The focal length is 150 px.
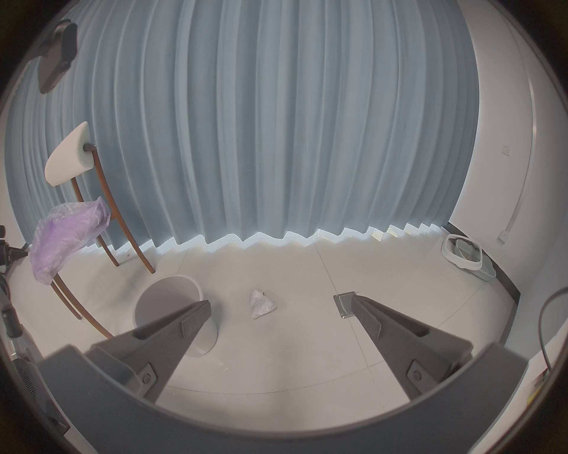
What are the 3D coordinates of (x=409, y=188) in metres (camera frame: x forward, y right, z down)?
(0.841, 0.874, -0.275)

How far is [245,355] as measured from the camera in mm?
424

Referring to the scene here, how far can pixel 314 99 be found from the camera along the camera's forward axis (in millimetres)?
549

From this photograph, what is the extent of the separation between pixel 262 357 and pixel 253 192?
749 millimetres

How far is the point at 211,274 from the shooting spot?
0.719 metres

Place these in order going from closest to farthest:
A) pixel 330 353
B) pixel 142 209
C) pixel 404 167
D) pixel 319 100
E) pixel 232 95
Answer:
pixel 330 353
pixel 232 95
pixel 319 100
pixel 142 209
pixel 404 167

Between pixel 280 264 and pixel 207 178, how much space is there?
58.7cm

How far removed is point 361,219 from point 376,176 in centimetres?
29.3

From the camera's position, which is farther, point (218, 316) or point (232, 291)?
point (232, 291)

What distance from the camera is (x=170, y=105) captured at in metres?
0.489

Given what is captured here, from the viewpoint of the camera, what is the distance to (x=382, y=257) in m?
0.841

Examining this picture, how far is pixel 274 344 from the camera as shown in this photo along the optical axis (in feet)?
1.522

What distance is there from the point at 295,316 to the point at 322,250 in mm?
443

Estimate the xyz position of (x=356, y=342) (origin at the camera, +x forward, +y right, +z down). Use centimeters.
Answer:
(45.6, 27.9, 43.0)

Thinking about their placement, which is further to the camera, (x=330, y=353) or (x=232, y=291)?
(x=232, y=291)

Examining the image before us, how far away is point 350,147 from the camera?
69.6 centimetres

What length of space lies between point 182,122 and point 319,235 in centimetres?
99.1

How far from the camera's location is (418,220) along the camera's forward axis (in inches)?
39.96

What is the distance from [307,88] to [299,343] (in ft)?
3.408

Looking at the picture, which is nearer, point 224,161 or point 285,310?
point 285,310

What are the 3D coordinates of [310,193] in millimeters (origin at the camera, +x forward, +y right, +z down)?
(797, 149, -189)

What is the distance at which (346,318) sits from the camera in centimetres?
54.1

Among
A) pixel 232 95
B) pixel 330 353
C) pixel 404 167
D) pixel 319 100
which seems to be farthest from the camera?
pixel 404 167
